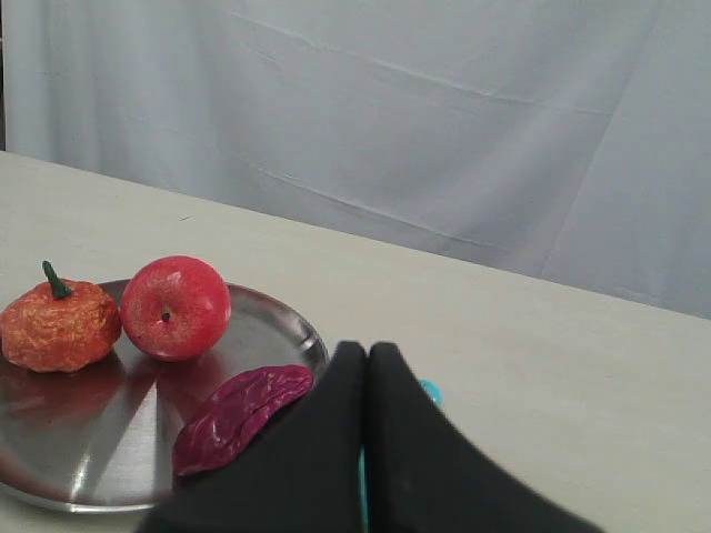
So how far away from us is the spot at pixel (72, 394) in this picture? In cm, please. Looks like 39.2 cm.
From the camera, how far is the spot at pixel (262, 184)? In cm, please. Its depth is about 111.7 cm.
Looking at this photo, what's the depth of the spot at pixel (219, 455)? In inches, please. Roughly 13.6 in.
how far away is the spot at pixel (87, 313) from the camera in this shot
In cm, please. Depth: 40.7 cm.
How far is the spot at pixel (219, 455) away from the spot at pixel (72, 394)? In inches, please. That's roughly 5.0 in.
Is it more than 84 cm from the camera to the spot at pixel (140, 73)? Yes
